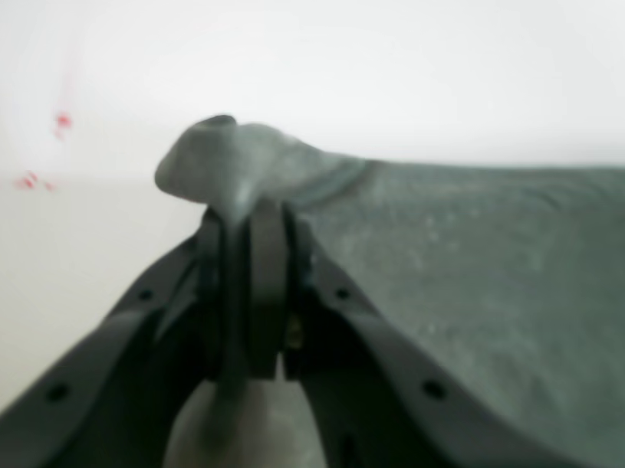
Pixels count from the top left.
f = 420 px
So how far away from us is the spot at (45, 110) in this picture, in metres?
Its depth is about 0.229 m.
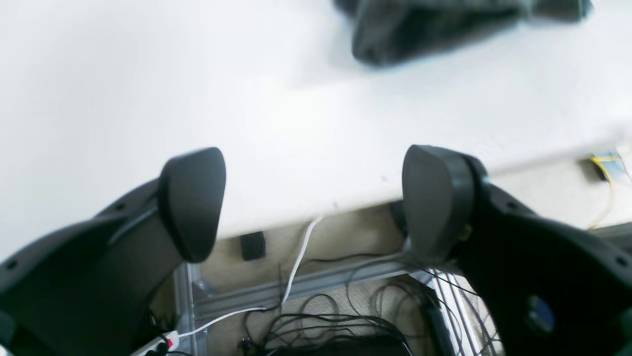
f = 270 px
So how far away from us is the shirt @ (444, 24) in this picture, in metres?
Its depth is about 0.189 m.
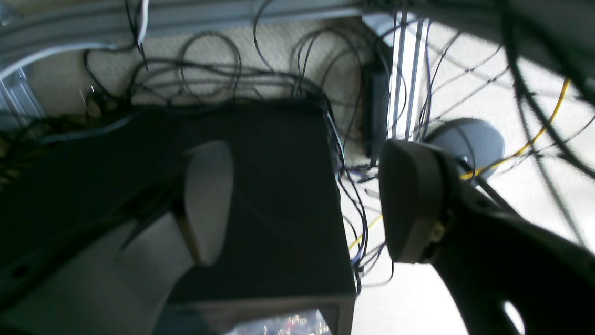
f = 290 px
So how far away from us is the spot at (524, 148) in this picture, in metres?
Its depth is about 0.648 m.
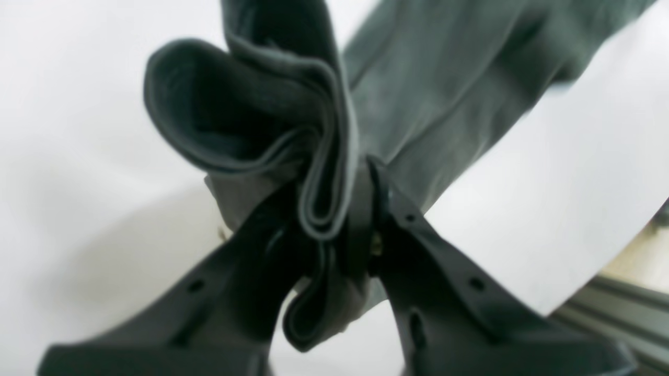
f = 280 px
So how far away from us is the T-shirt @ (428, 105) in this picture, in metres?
Its depth is about 0.188 m.
